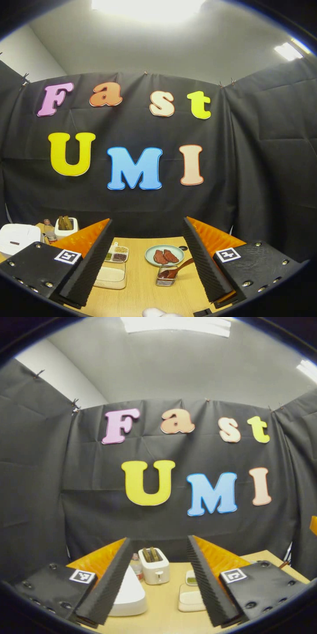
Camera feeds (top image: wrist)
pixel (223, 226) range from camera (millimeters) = 846
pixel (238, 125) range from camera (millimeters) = 968
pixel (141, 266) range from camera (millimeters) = 465
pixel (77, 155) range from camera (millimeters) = 774
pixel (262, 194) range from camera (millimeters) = 696
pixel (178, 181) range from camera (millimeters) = 912
